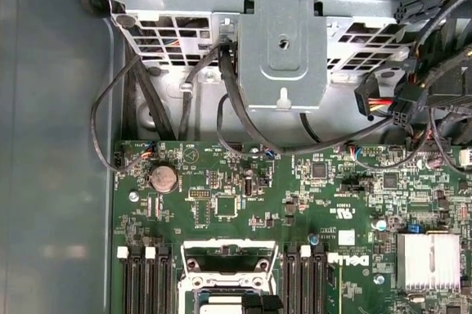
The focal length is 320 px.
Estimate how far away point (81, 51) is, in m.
0.198
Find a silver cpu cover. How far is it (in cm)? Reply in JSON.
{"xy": [429, 258], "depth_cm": 24.6}
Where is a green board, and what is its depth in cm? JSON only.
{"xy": [301, 200], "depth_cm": 25.7}
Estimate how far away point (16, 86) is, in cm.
13.6
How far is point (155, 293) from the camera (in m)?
0.248
